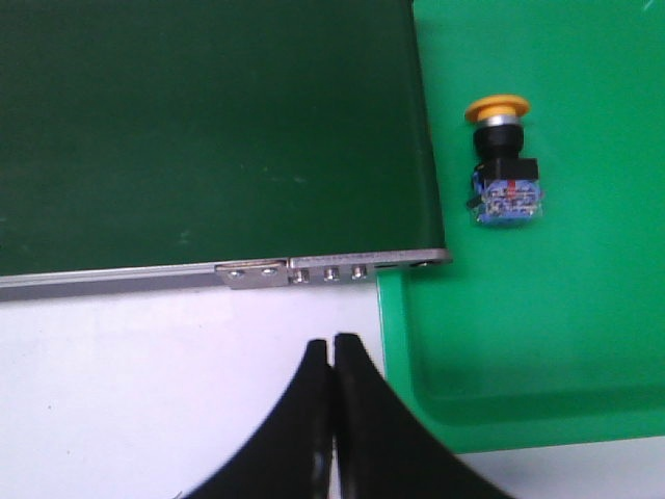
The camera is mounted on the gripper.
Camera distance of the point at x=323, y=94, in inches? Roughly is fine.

Approximately 10 inches

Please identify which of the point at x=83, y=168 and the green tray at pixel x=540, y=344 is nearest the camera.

The point at x=83, y=168

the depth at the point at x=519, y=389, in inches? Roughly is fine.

Approximately 12 inches

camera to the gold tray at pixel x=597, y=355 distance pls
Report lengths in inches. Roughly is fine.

No gold tray in this image

